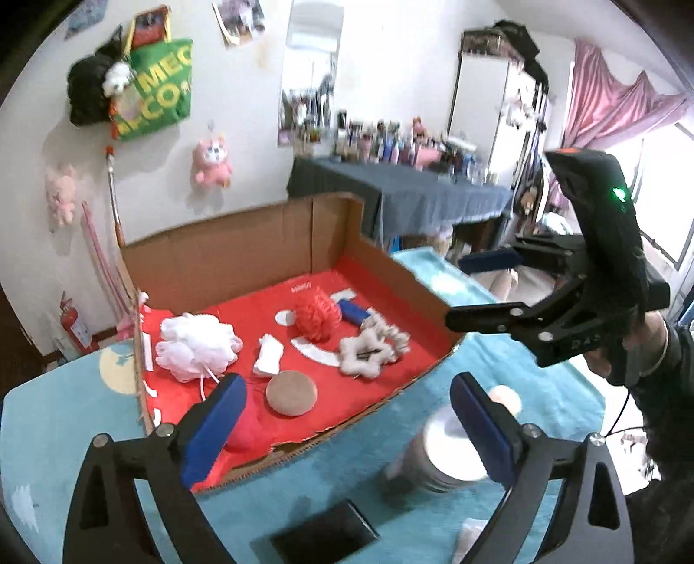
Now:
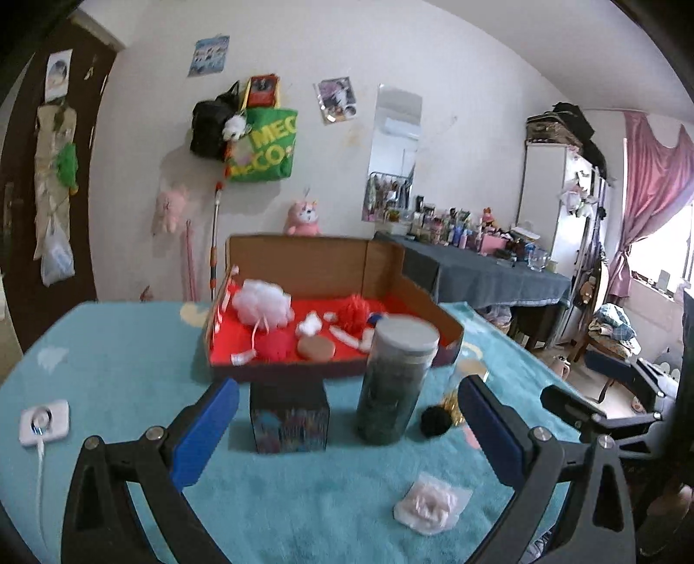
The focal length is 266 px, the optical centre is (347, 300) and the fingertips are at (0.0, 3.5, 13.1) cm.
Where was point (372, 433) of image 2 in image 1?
[402, 496]
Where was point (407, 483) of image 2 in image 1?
[454, 534]
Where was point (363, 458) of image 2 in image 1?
[406, 528]
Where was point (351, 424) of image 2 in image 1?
[376, 490]
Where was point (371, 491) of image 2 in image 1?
[427, 558]
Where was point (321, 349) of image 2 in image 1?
[299, 395]
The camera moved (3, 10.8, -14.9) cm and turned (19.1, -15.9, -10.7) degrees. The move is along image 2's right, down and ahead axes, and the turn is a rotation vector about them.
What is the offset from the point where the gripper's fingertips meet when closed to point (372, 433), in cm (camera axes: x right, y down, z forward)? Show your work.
Match in image 1: (402, 496)
Lens distortion: too large to triangulate
Depth by eye ~ 23.9 cm
Right of the camera ~ 2.5 cm
Down from the camera ~ 13.0 cm
Offset = (right, down, depth) - fingertips = (2.5, 13.0, 23.9) - (0.0, 3.5, 13.1) = (2.5, 9.5, 10.8) cm
Between the fingers? no
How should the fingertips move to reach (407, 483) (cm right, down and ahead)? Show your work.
Match in image 1: (454, 534)
Lens distortion: too large to triangulate
Depth by eye ~ 20.2 cm
Right of the camera ~ 5.6 cm
Down from the camera ~ 17.1 cm
Offset = (right, down, depth) - fingertips = (5.6, 17.1, 20.2) - (0.0, 3.5, 13.1) = (5.6, 13.6, 7.1) cm
Between the fingers? no
